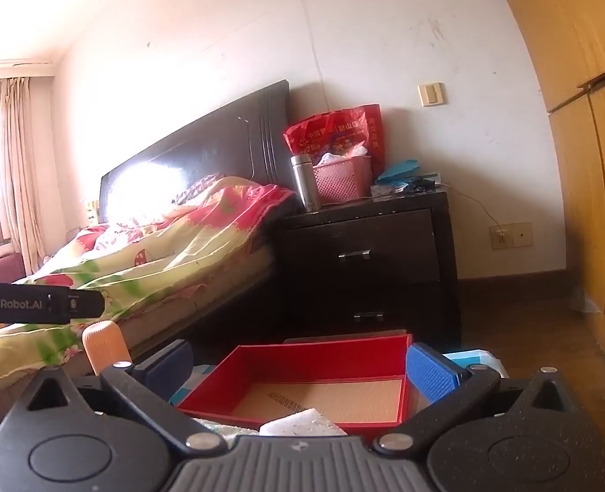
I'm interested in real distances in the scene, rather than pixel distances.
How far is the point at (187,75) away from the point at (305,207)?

approximately 1.12 m

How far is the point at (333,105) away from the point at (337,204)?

approximately 0.48 m

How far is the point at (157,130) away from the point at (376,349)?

approximately 1.78 m

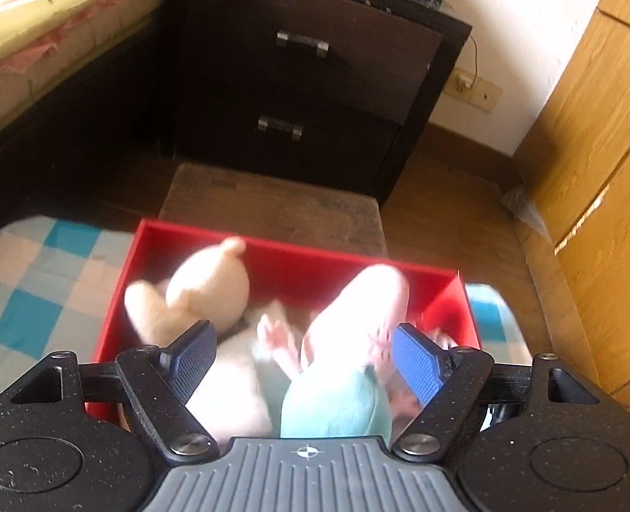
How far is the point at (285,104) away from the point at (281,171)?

approximately 0.16 m

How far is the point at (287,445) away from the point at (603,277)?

approximately 0.85 m

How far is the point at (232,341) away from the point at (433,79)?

approximately 0.59 m

